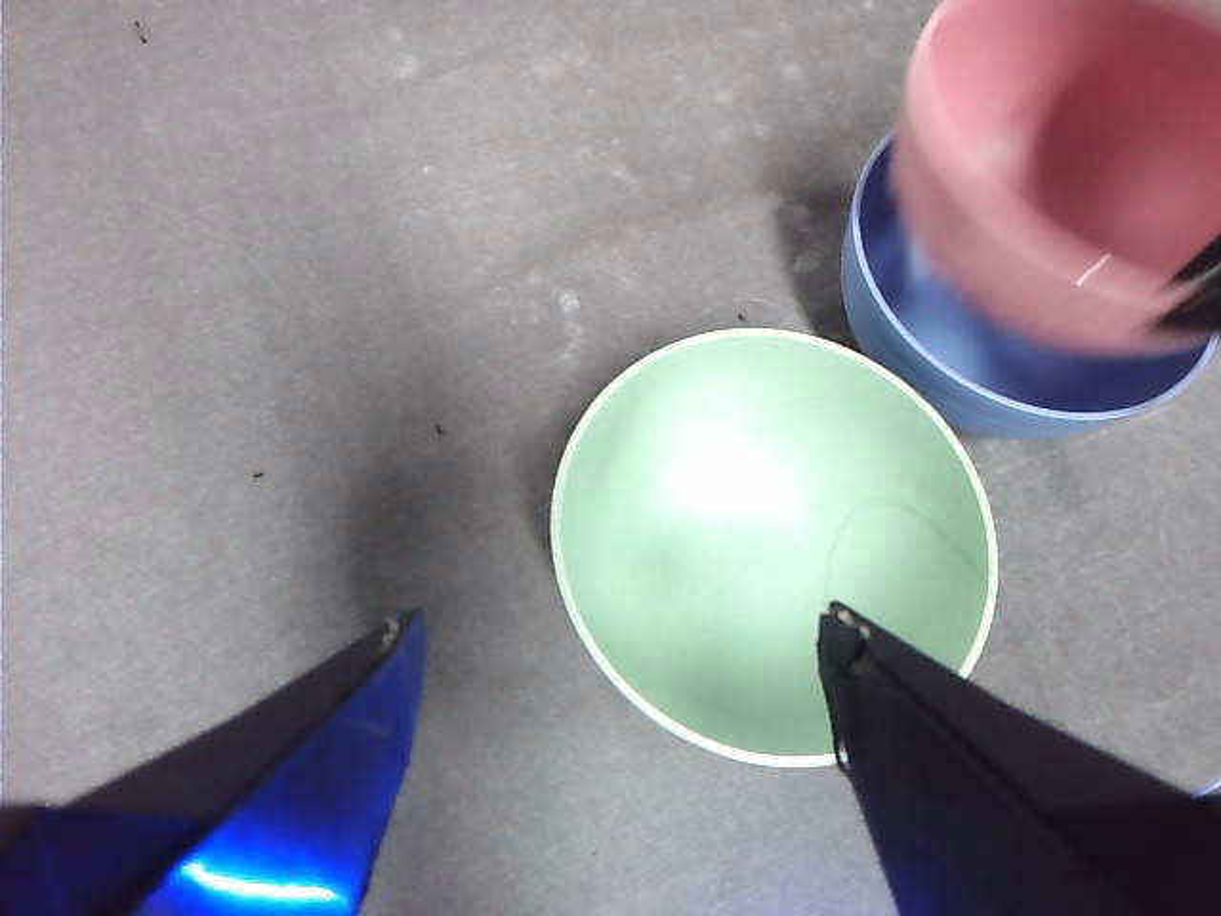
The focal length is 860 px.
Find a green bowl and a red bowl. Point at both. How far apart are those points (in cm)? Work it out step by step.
Green bowl: pixel (773, 544), depth ~ 35.6 cm
Red bowl: pixel (1050, 163), depth ~ 37.2 cm
Gap across the image ~ 20.1 cm
Depth gap = 37.2 - 35.6 = 1.6 cm
Straight-line distance = sqrt(gap across the image**2 + depth gap**2) = sqrt(20.1**2 + 1.6**2) = 20.2 cm
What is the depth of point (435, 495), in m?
0.363
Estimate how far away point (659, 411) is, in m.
0.331
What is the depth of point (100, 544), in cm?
34.4
